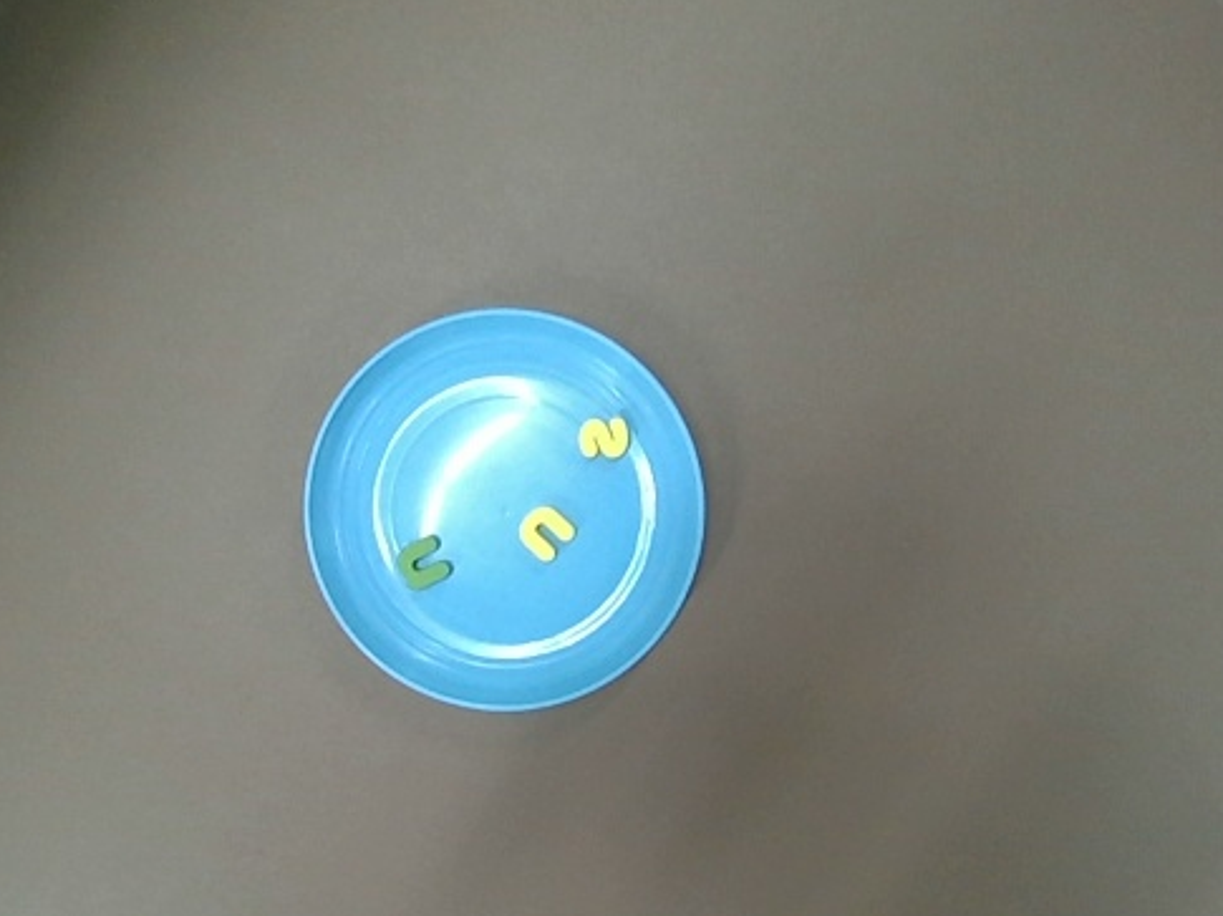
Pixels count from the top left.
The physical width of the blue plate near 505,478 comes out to 19.8 centimetres.
